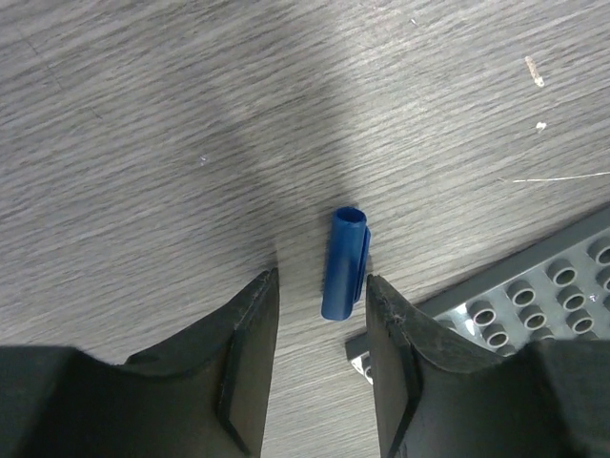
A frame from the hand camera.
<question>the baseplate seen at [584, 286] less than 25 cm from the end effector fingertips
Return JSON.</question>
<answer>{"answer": true}</answer>
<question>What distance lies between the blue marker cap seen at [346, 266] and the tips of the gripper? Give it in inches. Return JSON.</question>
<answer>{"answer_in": 0.6}</answer>
